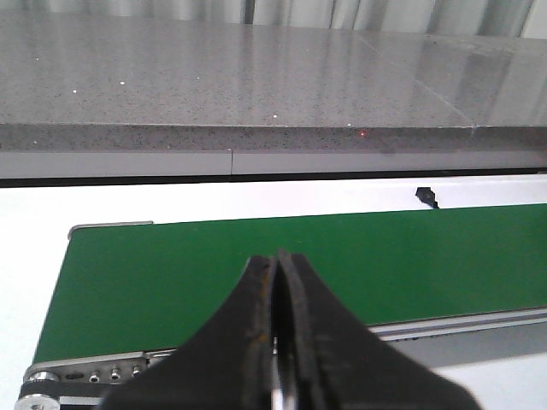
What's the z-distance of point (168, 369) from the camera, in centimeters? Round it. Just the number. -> 6
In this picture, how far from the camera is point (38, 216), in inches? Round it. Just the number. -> 21
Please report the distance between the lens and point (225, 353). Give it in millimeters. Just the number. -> 69
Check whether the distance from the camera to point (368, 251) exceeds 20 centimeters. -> yes
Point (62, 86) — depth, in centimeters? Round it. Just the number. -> 65
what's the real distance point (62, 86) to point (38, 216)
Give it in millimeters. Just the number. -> 224
